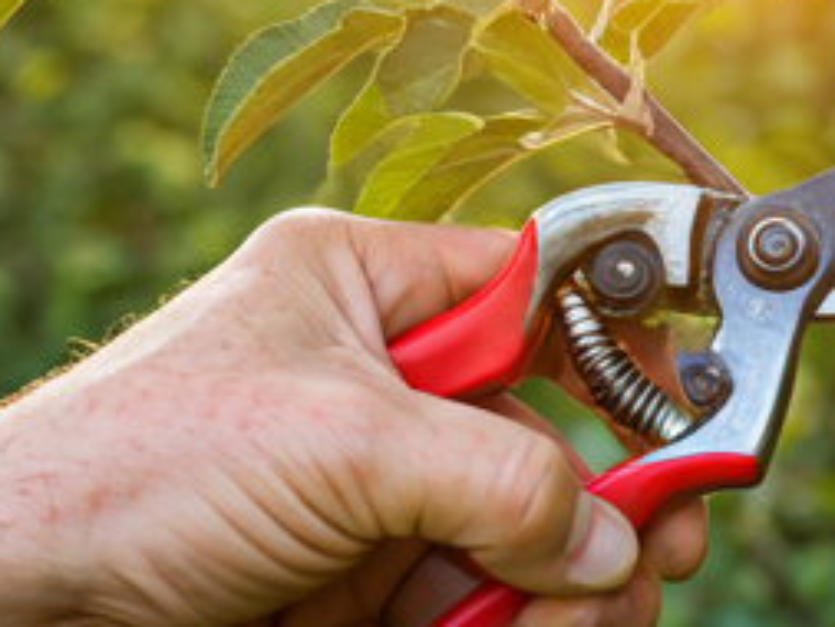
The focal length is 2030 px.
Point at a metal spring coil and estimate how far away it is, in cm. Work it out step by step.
Pixel: (615, 374)
Opposite edges: (559, 295), (668, 443)
Size in pixels = √((668 - 559)² + (443 - 295)²) = 184 px
Actual size ≈ 3.9 cm
Depth = focal length · actual size / size in pixels = 2030 · 3.9 / 184 = 43.0 cm
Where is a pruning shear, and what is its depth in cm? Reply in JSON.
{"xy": [691, 278], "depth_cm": 42.6}
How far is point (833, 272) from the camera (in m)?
0.415
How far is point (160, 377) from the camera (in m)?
0.403
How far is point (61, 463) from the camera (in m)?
0.403
